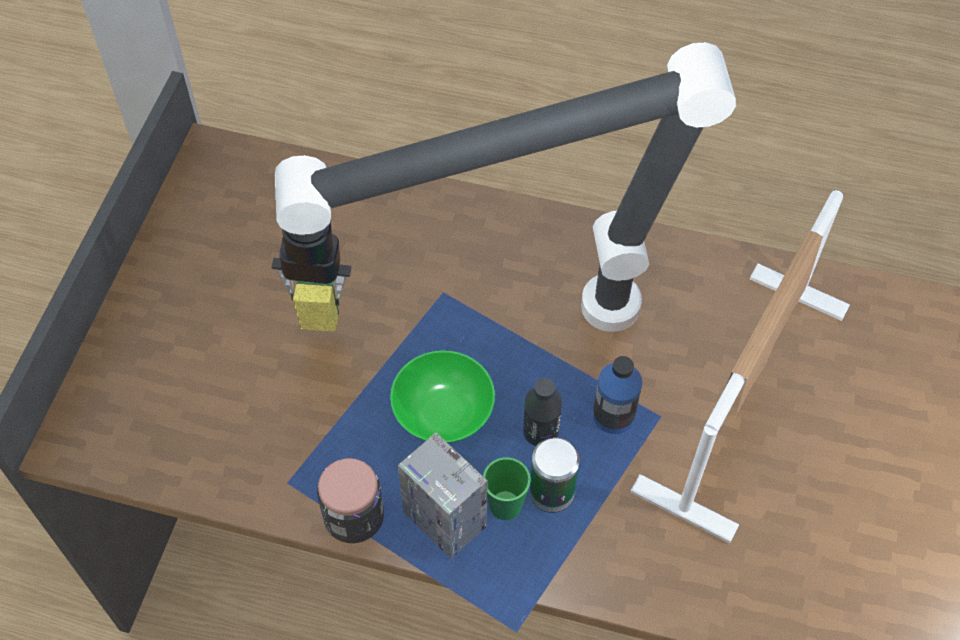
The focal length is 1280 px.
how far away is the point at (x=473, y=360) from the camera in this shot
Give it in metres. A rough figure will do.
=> The point at (x=473, y=360) sits about 2.0 m away.
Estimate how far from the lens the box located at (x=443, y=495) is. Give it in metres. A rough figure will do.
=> Approximately 1.7 m.
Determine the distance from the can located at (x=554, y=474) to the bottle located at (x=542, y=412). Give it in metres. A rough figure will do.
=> Straight line: 0.1 m.
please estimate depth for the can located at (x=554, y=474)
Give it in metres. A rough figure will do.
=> Its depth is about 1.8 m.
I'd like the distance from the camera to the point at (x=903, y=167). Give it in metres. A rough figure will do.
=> It's 3.2 m away.
